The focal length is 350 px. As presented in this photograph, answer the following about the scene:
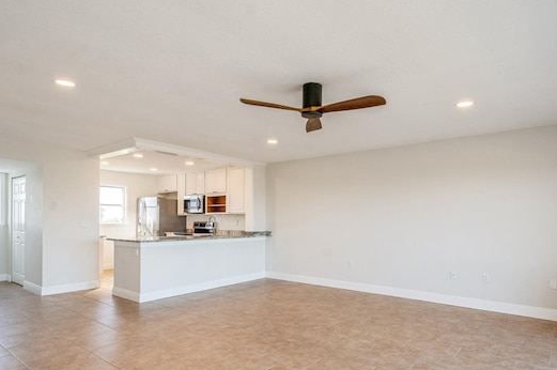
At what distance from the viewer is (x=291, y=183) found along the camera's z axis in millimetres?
7102

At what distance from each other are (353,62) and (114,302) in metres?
4.75

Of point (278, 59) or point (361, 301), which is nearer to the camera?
point (278, 59)

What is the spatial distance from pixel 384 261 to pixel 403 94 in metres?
3.23

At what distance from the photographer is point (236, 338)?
368cm

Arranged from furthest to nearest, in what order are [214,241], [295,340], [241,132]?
[214,241] > [241,132] > [295,340]

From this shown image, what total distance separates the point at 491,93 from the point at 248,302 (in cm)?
407

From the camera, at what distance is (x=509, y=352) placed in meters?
3.23

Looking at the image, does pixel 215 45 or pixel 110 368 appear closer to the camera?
pixel 215 45

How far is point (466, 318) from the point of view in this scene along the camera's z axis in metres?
4.34

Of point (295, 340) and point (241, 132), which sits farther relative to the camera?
point (241, 132)

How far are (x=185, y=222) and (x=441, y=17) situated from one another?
8.06m

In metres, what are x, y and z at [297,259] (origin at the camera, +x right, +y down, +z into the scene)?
(0.38, 1.46, 6.89)

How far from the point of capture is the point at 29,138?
5435 millimetres

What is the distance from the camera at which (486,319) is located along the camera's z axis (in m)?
4.29

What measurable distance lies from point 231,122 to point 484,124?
3149mm

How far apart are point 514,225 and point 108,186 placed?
844 centimetres

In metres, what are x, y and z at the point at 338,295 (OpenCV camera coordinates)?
(0.97, 1.79, 5.65)

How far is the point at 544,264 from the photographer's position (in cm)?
432

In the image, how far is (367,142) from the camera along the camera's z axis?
5.44m

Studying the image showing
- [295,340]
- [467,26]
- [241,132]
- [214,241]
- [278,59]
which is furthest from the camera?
[214,241]

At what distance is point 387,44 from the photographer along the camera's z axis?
238 centimetres

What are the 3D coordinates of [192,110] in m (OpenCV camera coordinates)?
(-0.92, -0.80, 3.88)
